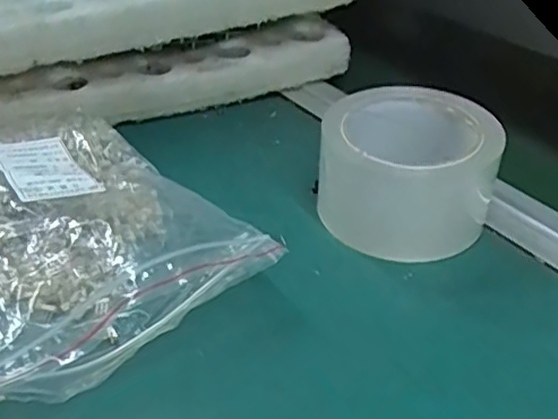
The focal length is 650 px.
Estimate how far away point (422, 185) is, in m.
0.375
